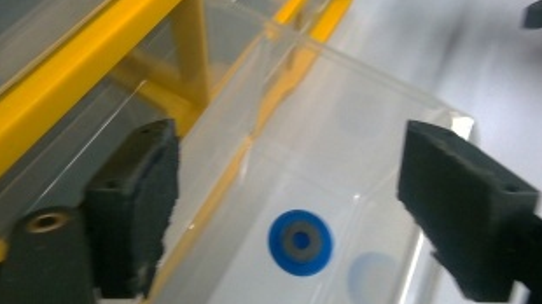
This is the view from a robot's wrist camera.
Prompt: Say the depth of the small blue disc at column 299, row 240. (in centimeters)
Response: 16.8

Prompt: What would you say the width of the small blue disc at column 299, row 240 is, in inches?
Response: 1.1

